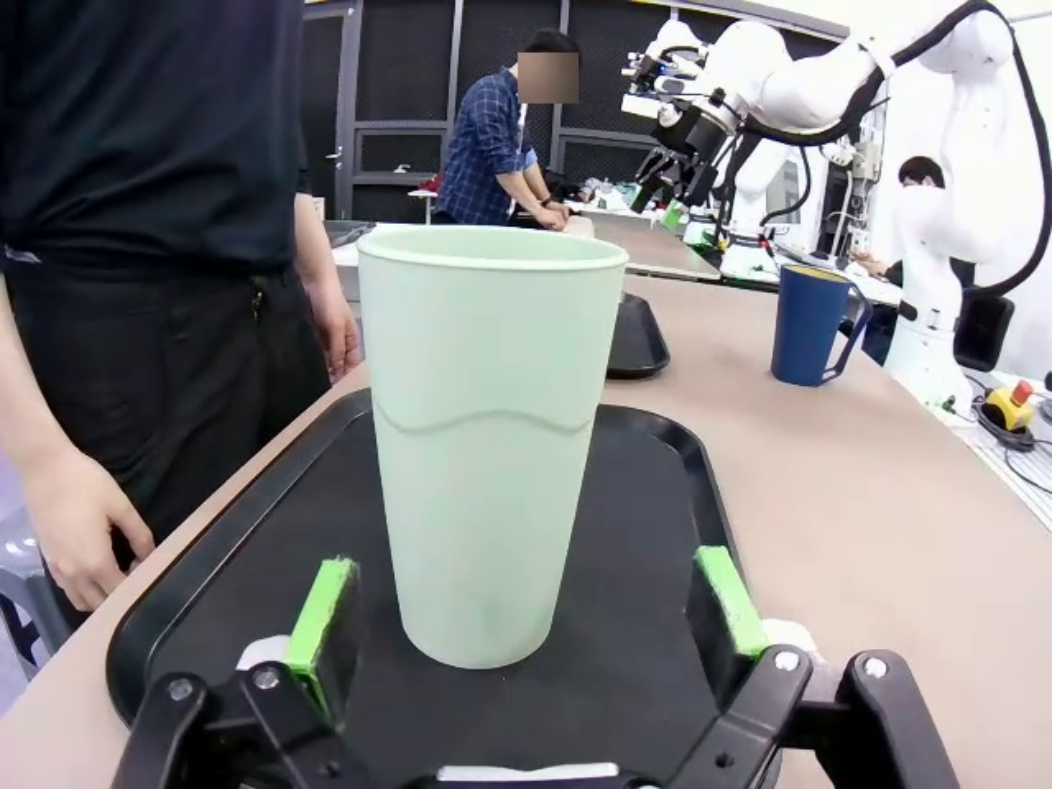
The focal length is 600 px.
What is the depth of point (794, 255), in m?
2.283
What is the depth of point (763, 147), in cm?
174.0
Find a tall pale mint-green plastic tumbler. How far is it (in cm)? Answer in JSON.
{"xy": [487, 319], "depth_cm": 15.5}
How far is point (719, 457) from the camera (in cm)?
40.8
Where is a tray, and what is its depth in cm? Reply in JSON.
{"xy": [615, 689], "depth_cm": 21.3}
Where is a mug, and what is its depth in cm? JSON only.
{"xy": [812, 295], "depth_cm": 53.3}
